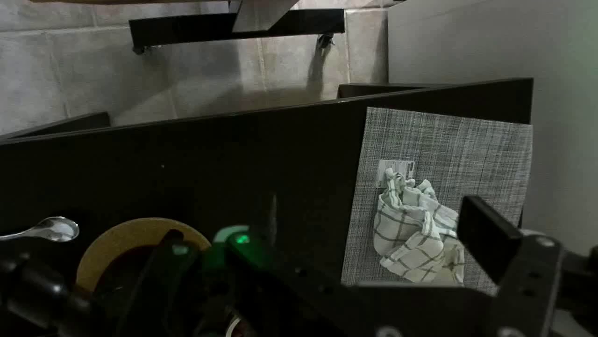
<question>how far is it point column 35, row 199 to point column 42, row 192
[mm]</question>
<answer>12 mm</answer>
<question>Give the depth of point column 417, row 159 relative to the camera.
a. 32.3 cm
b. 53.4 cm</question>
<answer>b.</answer>
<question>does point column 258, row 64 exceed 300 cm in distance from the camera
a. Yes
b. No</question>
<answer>b.</answer>
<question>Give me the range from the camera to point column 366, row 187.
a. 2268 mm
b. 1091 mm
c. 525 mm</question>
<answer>c.</answer>
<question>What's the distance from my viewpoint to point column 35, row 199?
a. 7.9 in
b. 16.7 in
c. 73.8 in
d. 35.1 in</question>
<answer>b.</answer>
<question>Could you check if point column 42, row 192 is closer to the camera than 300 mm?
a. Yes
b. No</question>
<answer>b.</answer>
